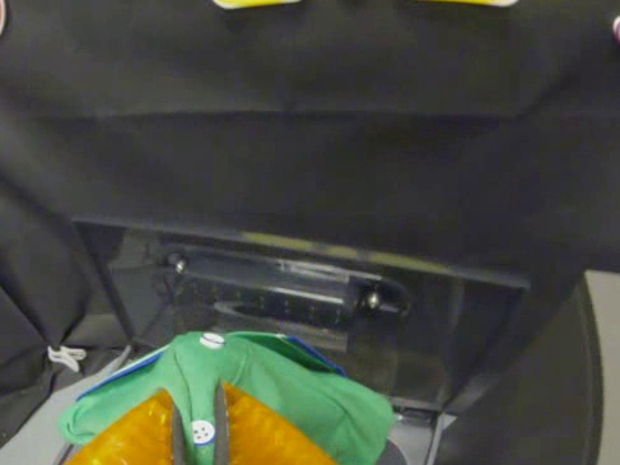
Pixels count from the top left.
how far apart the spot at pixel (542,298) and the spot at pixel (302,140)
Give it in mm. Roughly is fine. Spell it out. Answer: Five hundred ninety millimetres
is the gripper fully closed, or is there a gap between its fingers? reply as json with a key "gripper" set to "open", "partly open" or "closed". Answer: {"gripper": "partly open"}
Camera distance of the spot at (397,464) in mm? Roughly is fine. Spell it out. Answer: Three hundred thirty-seven millimetres
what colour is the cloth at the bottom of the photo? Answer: the cloth is green, with a bit of blue and white trim.
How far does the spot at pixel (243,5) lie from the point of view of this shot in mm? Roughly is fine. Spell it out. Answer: Four hundred seventeen millimetres
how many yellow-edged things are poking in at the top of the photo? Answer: there are two of them.
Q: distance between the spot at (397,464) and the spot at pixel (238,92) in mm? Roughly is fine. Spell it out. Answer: Five hundred thirty-eight millimetres
